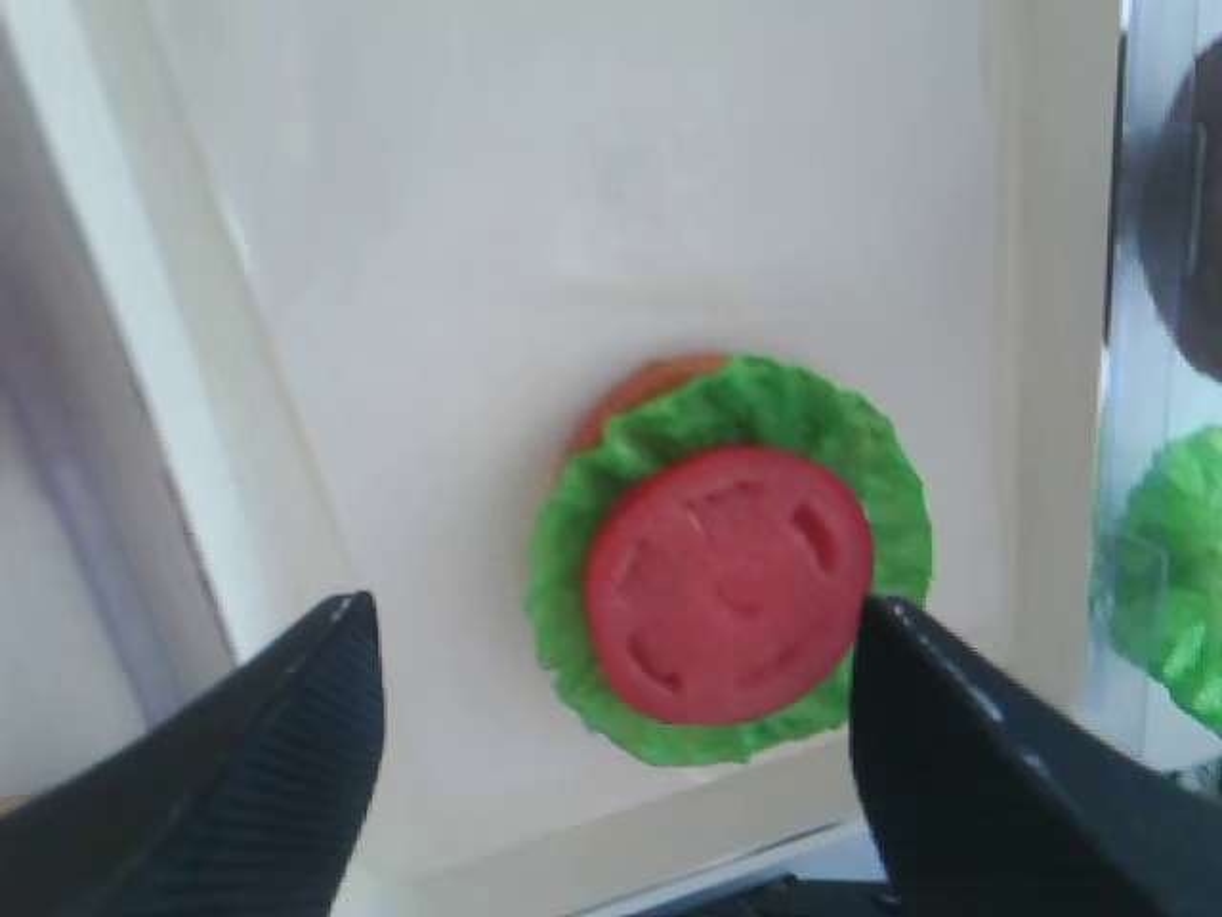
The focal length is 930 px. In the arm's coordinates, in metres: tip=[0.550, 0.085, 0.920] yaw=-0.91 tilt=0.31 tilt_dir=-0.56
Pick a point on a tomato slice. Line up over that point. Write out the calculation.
Tomato slice: at (732, 564)
Going straight down, the gripper lands at: (464, 396)
Error right in the image ≈ 0.065 m
Error up in the image ≈ -0.044 m
Image right, in the arm's axes = (cos(yaw), sin(yaw)) = (cos(-0.91), sin(-0.91)) = (0.614, -0.790)
Image up, in the arm's axes = (-sin(yaw), cos(yaw)) = (0.790, 0.614)
Move = error right × image right + error up × image up = 0.065 × (0.614, -0.790) + (-0.044) × (0.790, 0.614) = (0.005, -0.078) m
New position = tip + move = (0.550, 0.085) + (0.005, -0.078) = (0.555, 0.007) m
Length of the move = √(0.005² + (-0.078)²) = 0.078 m
Lined up already (within 0.02 m)? 0.078 ≥ 0.02, so no
